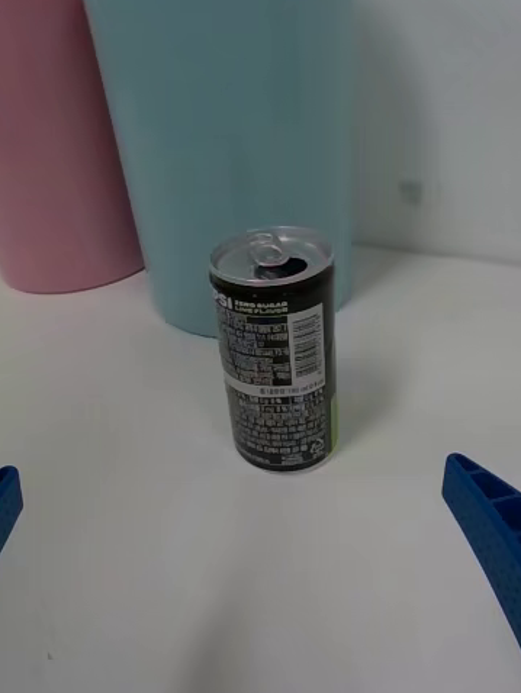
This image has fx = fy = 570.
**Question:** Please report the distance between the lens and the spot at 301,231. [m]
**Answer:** The distance between the lens and the spot at 301,231 is 0.249 m.

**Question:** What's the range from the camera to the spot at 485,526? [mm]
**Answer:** From the lens, the spot at 485,526 is about 120 mm away.

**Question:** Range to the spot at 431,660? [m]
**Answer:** Measured from the camera, the spot at 431,660 is 0.199 m away.

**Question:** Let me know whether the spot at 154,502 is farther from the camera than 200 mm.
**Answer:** Yes.

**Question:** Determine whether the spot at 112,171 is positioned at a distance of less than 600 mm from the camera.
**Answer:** Yes.

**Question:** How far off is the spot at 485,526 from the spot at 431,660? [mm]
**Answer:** The 3D distance between the spot at 431,660 and the spot at 485,526 comes to 106 mm.

